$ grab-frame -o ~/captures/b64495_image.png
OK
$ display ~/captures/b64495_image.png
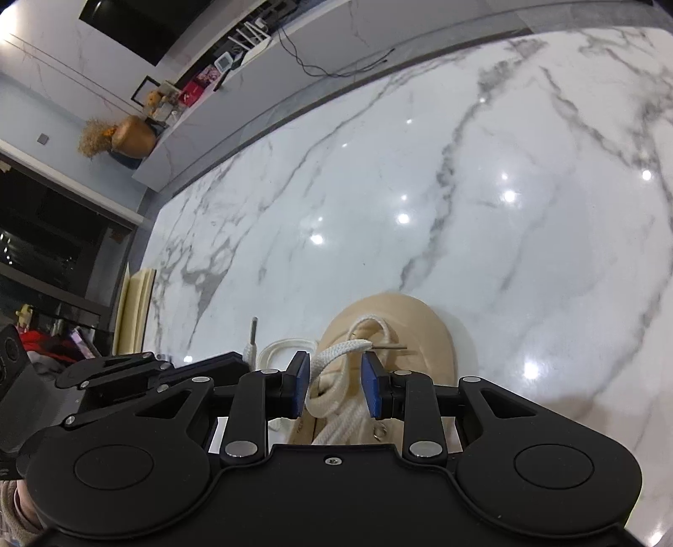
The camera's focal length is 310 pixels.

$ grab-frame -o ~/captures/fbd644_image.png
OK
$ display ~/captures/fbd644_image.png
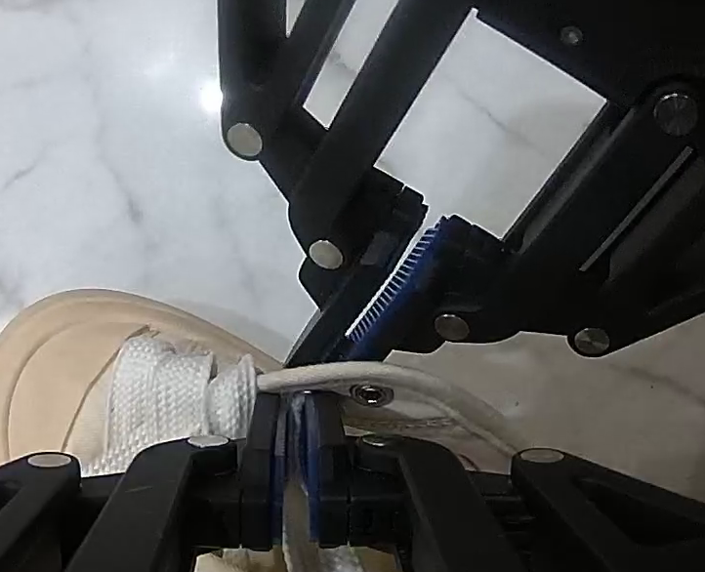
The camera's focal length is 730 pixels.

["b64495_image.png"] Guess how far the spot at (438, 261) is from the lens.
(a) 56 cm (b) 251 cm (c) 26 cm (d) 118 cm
c

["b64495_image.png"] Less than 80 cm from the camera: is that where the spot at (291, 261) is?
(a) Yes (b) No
a

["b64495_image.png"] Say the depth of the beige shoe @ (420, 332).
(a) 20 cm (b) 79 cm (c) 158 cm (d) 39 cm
a

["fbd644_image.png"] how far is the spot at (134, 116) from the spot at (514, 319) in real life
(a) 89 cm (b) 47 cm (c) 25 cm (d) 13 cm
c

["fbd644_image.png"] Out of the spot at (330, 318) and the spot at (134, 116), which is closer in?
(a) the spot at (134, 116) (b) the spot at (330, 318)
b

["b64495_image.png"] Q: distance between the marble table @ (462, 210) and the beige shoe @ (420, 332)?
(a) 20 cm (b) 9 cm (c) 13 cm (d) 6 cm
c

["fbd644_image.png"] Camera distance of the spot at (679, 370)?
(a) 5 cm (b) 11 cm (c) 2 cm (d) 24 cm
d

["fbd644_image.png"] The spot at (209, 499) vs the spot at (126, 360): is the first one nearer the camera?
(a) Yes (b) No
a

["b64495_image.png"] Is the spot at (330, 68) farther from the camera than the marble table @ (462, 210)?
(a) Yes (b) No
a

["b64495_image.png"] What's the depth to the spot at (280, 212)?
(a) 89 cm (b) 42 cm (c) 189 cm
b

